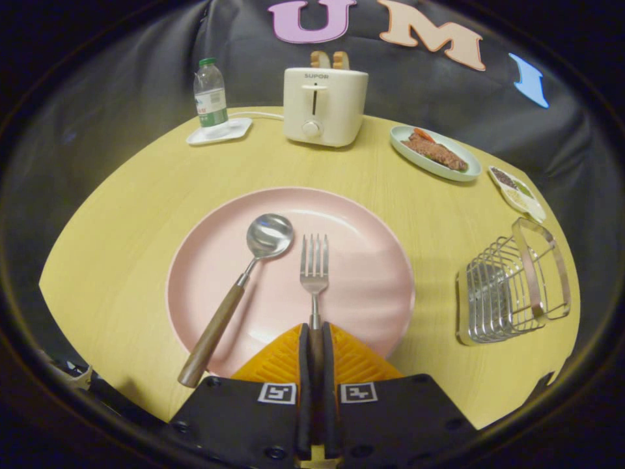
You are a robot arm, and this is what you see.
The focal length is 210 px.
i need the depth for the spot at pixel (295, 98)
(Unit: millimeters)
Roughly 271 millimeters

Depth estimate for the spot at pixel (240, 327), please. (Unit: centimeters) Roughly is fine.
Roughly 16 centimeters

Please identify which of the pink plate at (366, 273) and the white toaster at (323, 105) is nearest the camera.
The pink plate

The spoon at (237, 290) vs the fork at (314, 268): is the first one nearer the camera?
Yes

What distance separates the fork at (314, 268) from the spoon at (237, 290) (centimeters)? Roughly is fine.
Roughly 7 centimeters

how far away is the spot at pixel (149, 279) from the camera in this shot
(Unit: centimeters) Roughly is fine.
Roughly 19 centimeters

